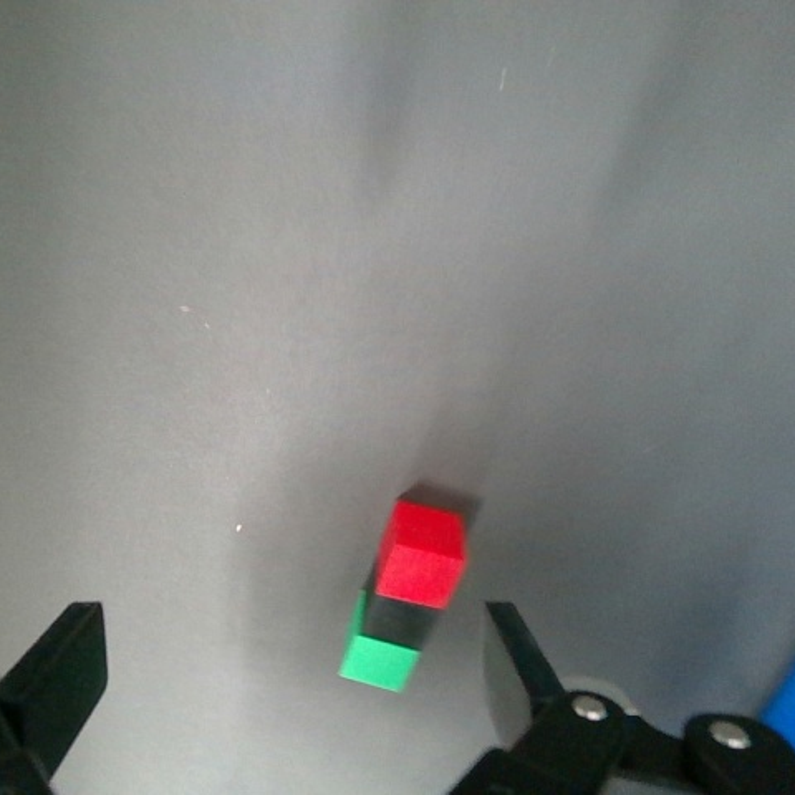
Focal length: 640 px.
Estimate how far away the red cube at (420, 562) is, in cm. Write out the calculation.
Physical size ≈ 4.4 cm
Opposite edges: (412, 601), (432, 509)
Size in pixels = √((432 − 412)² + (601 − 509)²) = 94 px
Depth = focal length × physical size / size in pixels = 640 × 4.4 / 94 = 30.0 cm
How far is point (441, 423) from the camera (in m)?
0.29
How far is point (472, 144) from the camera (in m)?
0.23
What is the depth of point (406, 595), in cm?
30.0
